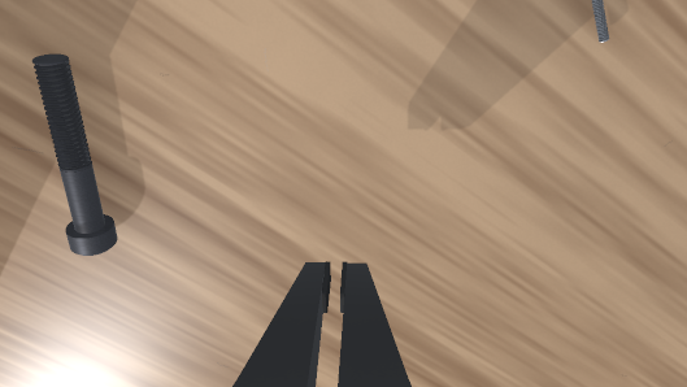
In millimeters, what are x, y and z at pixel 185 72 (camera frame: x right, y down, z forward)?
(-49, -38, 168)

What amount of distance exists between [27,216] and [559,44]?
0.627 feet

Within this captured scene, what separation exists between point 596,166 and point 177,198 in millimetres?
145

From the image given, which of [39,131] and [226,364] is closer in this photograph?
[39,131]

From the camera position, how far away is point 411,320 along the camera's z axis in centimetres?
21.6

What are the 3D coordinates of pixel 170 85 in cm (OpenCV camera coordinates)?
(-5.4, -3.4, 17.0)

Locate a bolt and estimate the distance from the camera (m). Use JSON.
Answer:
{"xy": [73, 157], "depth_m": 0.171}

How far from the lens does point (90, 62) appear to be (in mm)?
168

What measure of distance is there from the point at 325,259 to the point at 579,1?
0.120 m

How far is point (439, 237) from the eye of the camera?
0.638 feet

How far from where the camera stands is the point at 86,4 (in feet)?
0.520

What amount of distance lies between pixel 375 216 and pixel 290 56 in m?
0.064

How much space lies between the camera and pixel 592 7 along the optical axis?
14.9 centimetres

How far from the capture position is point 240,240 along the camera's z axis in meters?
0.199

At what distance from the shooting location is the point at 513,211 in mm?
188

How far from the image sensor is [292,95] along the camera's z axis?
0.557ft
